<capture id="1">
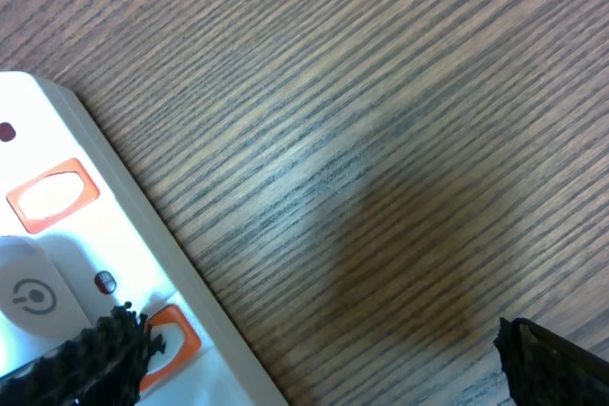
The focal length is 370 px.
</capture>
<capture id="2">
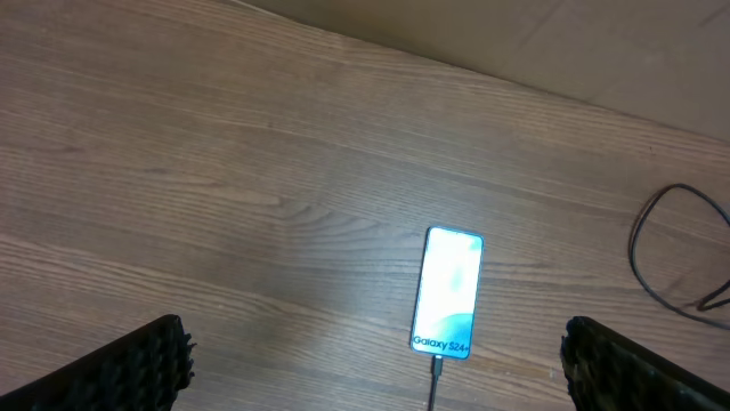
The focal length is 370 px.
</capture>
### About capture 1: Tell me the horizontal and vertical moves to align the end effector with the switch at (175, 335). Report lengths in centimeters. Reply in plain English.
The in-plane displacement between the gripper axis and the switch at (175, 335) amounts to 4.4cm left and 0.7cm down.

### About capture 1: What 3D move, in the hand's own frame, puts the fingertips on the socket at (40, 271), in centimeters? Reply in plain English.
The hand-frame displacement from the fingertips to the socket at (40, 271) is 7.0cm left, 1.9cm up and 0.1cm forward.

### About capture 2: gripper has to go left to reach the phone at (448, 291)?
No.

